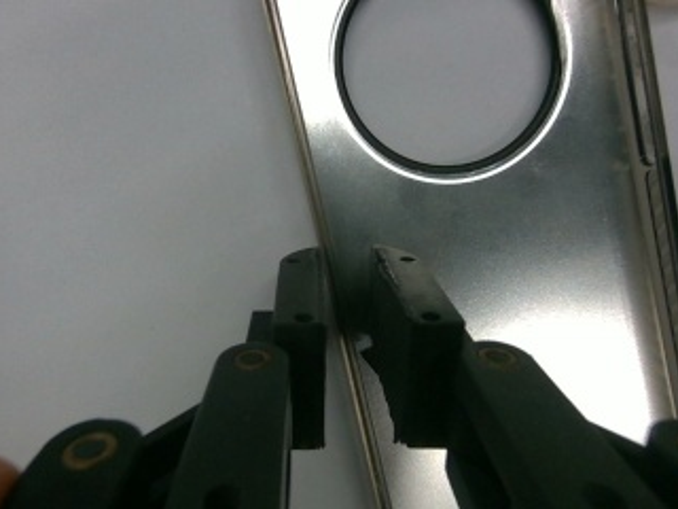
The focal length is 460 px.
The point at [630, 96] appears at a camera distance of 11.6 centimeters.
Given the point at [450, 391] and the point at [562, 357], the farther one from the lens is the point at [562, 357].
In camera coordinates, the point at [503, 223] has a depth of 11.6 centimeters.
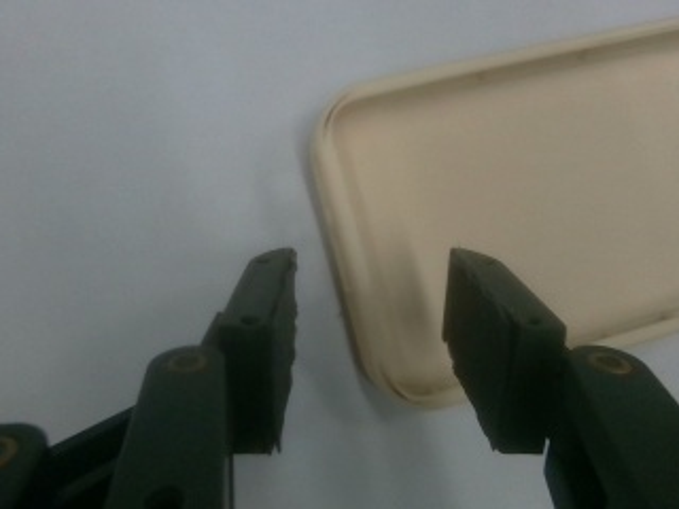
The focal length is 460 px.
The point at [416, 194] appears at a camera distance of 12.6 centimeters.
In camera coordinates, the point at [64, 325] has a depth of 11.1 centimeters.
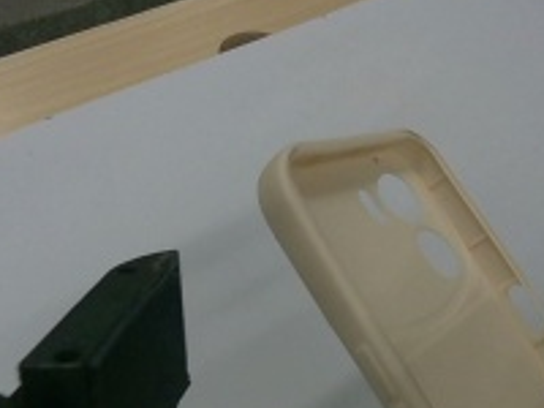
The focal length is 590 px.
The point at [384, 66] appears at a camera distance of 39.3 centimeters.
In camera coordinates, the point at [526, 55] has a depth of 40.5 centimeters.
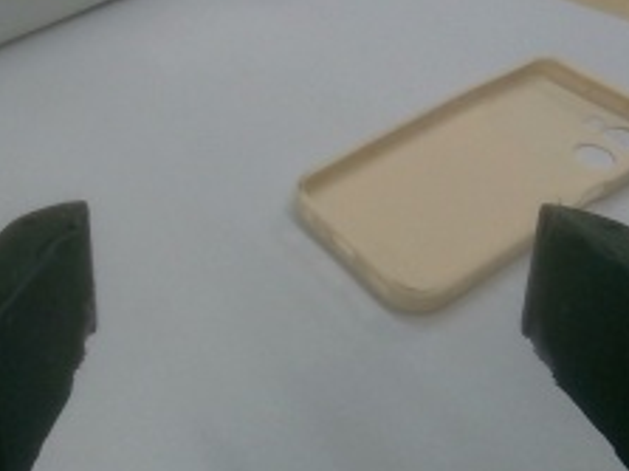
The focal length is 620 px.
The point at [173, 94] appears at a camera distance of 32.2 centimeters.
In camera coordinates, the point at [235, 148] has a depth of 29.2 centimeters.
